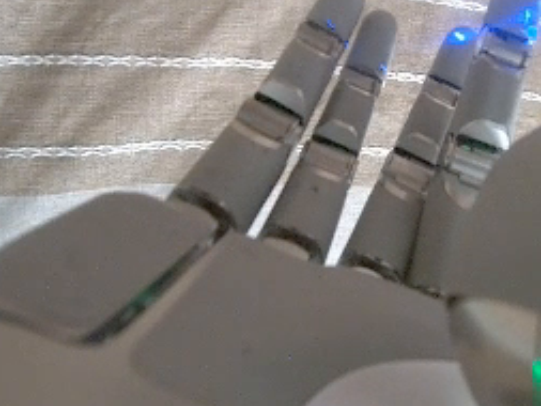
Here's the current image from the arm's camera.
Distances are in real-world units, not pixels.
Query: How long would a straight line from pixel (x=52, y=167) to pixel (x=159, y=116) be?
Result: 14 centimeters
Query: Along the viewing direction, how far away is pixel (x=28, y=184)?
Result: 71 centimeters
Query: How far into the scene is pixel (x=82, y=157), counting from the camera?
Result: 70 centimeters
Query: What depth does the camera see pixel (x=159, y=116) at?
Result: 68 centimeters
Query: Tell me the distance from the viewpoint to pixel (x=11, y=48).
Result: 67 centimeters
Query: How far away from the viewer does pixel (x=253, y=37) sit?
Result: 64 centimeters
